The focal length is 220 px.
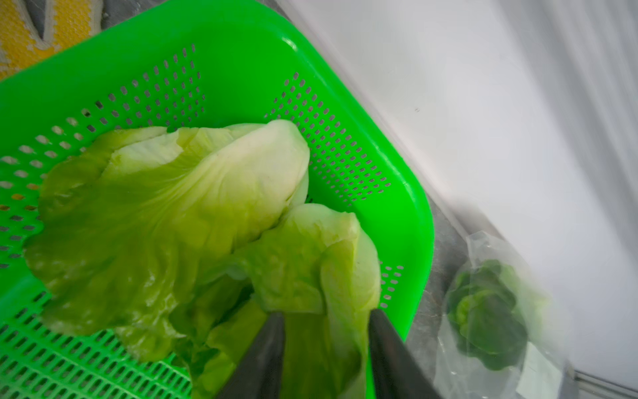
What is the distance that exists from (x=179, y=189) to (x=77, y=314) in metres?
0.061

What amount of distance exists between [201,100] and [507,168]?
389 millimetres

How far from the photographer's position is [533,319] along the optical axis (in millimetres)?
279

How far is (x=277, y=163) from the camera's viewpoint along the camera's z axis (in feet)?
0.533

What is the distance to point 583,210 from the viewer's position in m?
0.303

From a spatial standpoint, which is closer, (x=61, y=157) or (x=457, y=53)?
(x=61, y=157)

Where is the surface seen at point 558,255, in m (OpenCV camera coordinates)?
(0.393, 0.091, 0.371)

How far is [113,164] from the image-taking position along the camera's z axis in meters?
0.137

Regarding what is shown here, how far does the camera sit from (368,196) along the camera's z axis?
0.788ft

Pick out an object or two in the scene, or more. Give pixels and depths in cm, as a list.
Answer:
- green perforated plastic basket [407, 193]: 21.5 cm
- crinkled pale-green chinese cabbages [179, 207]: 11.8 cm

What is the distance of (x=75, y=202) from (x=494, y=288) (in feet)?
1.330

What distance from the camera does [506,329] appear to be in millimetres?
266

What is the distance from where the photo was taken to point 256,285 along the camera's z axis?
10.3cm

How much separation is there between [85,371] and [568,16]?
0.469 meters

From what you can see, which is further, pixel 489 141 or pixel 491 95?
pixel 489 141

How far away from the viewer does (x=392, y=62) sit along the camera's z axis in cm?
30.1

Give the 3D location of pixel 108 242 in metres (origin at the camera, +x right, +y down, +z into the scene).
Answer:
(-0.097, 0.020, 0.101)
